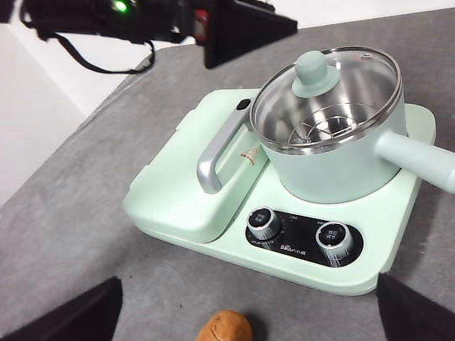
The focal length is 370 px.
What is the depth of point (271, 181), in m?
0.466
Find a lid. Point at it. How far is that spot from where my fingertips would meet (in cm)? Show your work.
Where the fingertips would meet: pixel (252, 287), depth ≈ 12.3 cm
Lid: pixel (320, 104), depth ≈ 37.8 cm
Forward = object depth − fingertip depth = 37.8 − 12.3 = 25.5 cm
Right of the fingertips ≈ 7.1 cm
Down from the fingertips ≈ -12.5 cm
Total distance = √(forward² + right² + down²) = √(25.5² + 7.1² + (-12.5)²) = 29.3 cm
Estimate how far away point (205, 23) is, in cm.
31.9
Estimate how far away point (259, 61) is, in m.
0.794
